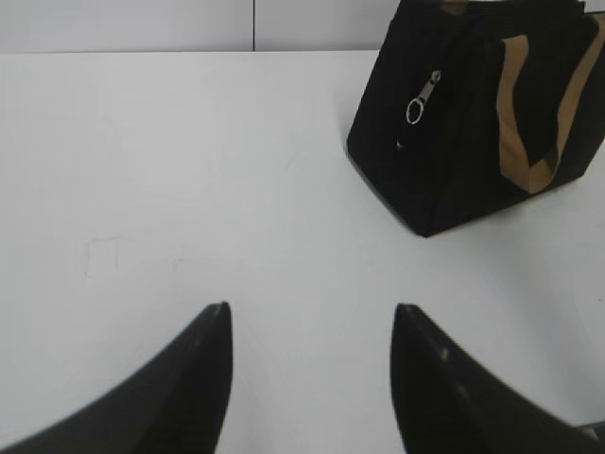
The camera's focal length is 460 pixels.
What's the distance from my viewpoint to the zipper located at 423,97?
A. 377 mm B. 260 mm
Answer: A
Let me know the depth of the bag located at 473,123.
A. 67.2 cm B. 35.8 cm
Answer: B
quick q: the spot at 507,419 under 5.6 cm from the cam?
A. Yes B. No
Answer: B
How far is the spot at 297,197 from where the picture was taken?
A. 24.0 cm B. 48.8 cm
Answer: B
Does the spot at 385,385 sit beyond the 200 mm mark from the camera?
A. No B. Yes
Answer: B
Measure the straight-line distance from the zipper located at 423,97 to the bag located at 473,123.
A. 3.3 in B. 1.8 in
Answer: B
